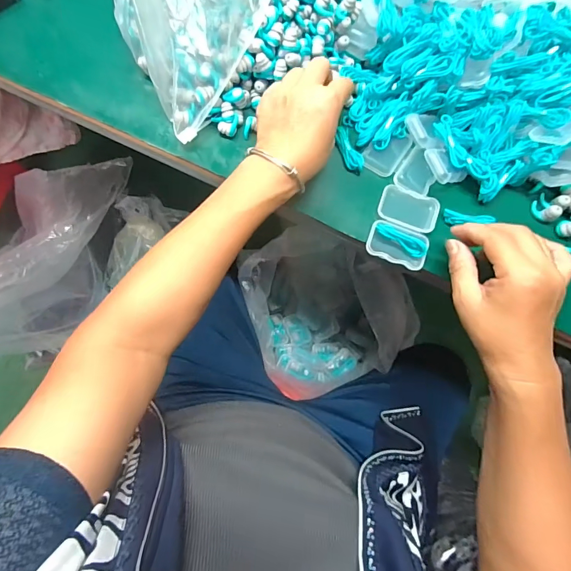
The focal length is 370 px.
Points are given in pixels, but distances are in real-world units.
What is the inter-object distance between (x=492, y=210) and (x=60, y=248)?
63.8 cm

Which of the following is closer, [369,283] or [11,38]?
[11,38]

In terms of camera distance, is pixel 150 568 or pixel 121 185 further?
pixel 121 185

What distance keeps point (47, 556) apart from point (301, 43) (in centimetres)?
42.2

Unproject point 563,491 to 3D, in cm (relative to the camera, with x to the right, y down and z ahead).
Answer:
(20.2, 15.0, 32.2)

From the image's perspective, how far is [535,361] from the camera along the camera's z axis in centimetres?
31.2

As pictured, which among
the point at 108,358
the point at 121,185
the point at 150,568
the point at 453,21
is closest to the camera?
the point at 150,568

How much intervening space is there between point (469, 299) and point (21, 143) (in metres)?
0.885

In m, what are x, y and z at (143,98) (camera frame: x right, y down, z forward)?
(-0.153, -0.202, 0.364)

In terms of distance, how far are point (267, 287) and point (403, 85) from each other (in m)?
0.341

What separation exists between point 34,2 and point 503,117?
1.709 feet

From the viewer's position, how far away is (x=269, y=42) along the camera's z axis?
0.333m

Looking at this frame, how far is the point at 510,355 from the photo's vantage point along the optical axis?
0.310 meters

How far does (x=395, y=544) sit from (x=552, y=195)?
35.0 cm

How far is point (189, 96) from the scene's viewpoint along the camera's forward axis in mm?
349

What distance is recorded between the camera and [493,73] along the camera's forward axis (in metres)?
0.361

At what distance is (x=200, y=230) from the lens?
0.296m

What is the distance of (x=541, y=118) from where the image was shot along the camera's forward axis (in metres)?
0.364

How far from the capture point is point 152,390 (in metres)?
0.280

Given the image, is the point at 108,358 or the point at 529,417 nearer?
the point at 108,358

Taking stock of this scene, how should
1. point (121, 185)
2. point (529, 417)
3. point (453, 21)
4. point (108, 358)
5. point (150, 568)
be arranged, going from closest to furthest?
point (150, 568) → point (108, 358) → point (529, 417) → point (453, 21) → point (121, 185)

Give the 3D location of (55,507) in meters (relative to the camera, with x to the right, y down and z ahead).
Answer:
(-0.115, 0.110, 0.182)

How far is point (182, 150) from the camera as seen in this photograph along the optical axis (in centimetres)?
36.5
